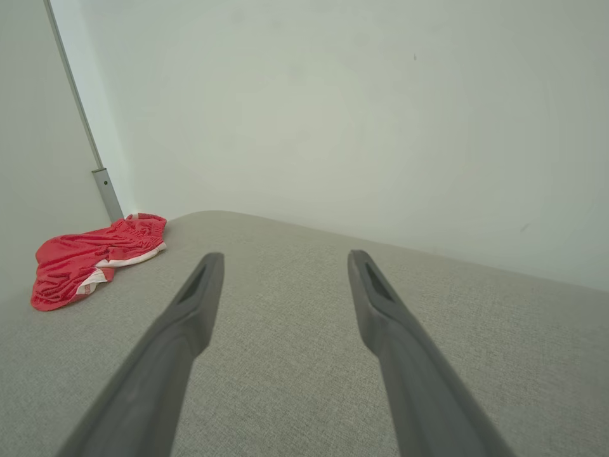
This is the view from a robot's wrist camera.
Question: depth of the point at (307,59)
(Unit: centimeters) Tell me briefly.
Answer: The camera is 58.5 centimetres from the point at (307,59).

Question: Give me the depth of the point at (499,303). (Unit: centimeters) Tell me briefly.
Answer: Maybe 30.5 centimetres.

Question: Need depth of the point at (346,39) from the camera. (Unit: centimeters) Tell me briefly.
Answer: About 53.5 centimetres.

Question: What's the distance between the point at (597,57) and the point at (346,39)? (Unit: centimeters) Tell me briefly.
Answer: The distance is about 34.3 centimetres.

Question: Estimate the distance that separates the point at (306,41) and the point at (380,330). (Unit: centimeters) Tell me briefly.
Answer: Looks like 61.0 centimetres.

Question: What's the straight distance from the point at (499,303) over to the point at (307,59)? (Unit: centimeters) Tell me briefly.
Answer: 51.0 centimetres

